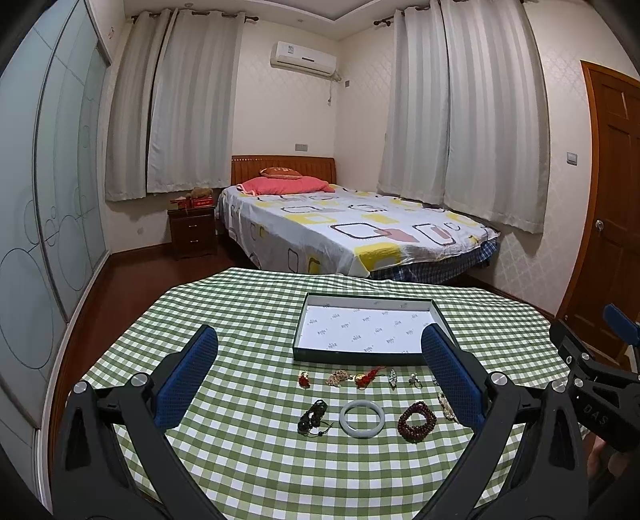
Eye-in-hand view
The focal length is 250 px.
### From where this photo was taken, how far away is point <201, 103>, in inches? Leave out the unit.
76.5

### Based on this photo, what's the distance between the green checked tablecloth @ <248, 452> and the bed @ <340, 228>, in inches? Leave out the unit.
37.6

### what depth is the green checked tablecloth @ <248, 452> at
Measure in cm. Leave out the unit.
25.1

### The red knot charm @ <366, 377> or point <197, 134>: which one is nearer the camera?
red knot charm @ <366, 377>

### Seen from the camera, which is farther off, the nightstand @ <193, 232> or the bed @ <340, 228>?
nightstand

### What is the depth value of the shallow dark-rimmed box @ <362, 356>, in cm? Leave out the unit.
42.2

